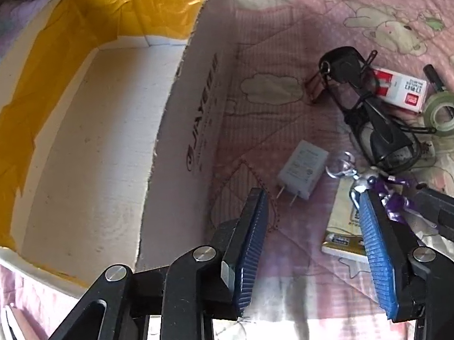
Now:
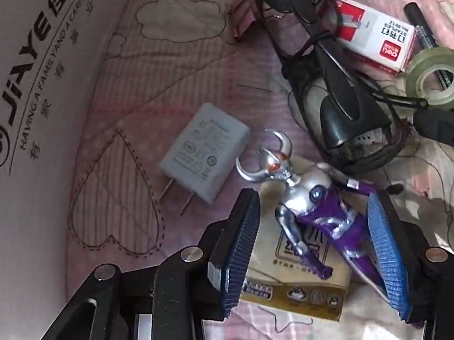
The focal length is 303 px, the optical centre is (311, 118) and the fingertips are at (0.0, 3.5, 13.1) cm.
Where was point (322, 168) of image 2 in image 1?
[373, 169]
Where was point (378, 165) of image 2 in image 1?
[407, 168]
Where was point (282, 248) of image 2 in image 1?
[353, 215]
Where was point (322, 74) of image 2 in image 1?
[369, 119]
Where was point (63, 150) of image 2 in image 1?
[209, 171]
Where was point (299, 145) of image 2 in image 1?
[359, 160]
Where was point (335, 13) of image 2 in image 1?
[374, 79]
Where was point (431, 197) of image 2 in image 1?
[447, 191]
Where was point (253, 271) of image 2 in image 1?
[336, 229]
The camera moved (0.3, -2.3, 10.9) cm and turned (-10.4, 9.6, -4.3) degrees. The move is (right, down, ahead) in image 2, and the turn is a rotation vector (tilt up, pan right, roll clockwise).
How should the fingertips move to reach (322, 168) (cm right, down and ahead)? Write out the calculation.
Same point in image 1: (373, 169)
Lens distortion: small
Corrected for the turn = (373, 169) rotated by (10.4, -9.6, 4.3) degrees = (319, 115)
Shift in y = 115 - 168 = -53 px
Pixels from centre = 115 - 118 = -3 px
Depth = (focal length * move down - pixels from centre * move ahead) / shift = (303 * (-2.3) - (-3) * 10.9) / (-53) = (-696.9 - (-32.7)) / (-53) = -664.2 / (-53) = 12.5 cm
Right of the camera = (x - centre x) * depth / focal length = (322 - 311) * 12.5 / 303 = 0.5 cm
Down from the camera = (y - centre y) * depth / focal length = (168 - 118) * 12.5 / 303 = 2.1 cm
From the fingertips = (right, down, depth) - fingertips = (0.5, 2.1, 12.5) - (0.0, 3.5, 13.1) = (0.5, -1.4, -0.6) cm
If I closed now, would that point be between the fingertips? maybe
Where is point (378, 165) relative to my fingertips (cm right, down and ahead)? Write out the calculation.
Same point in image 1: (407, 168)
Lens distortion: small
Corrected for the turn = (407, 168) rotated by (10.4, -9.6, 4.3) degrees = (351, 117)
Shift in y = 117 - 165 = -48 px
Pixels from centre = 117 - 118 = -1 px
Depth = (focal length * move down - pixels from centre * move ahead) / shift = (303 * (-2.3) - (-1) * 10.9) / (-48) = (-696.9 - (-10.9)) / (-48) = -686 / (-48) = 14.3 cm
Right of the camera: about 3.3 cm
Down from the camera: about 2.3 cm
From the fingertips = (right, down, depth) - fingertips = (3.3, 2.3, 14.3) - (0.0, 3.5, 13.1) = (3.3, -1.2, 1.2) cm
If I closed now, would that point be between the fingertips? maybe
